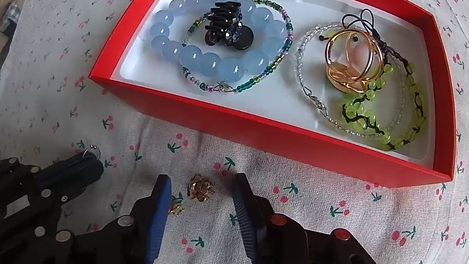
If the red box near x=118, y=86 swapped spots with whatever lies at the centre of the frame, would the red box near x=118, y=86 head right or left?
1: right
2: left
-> 1
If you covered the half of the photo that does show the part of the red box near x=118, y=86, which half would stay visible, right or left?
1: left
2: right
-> 2
